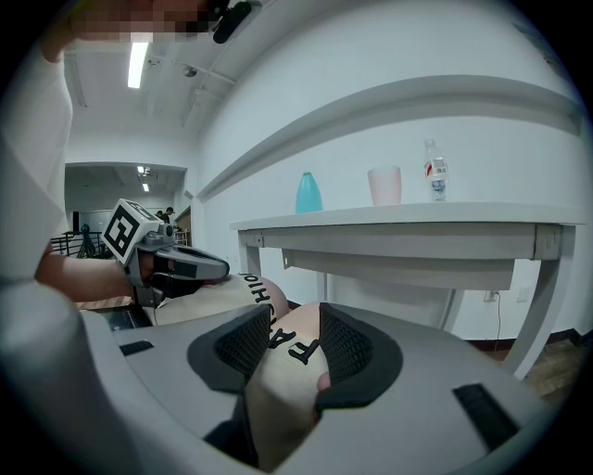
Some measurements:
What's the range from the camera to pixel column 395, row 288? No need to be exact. Its depth is about 67 cm.
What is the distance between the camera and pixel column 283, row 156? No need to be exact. It's 115 cm away.
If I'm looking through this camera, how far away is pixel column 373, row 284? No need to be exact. Close to 75 cm.
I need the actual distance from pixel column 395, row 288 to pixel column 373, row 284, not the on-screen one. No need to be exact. 13 cm or so.
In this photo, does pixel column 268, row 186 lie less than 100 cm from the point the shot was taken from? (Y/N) N
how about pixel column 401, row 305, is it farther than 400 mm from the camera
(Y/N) Y
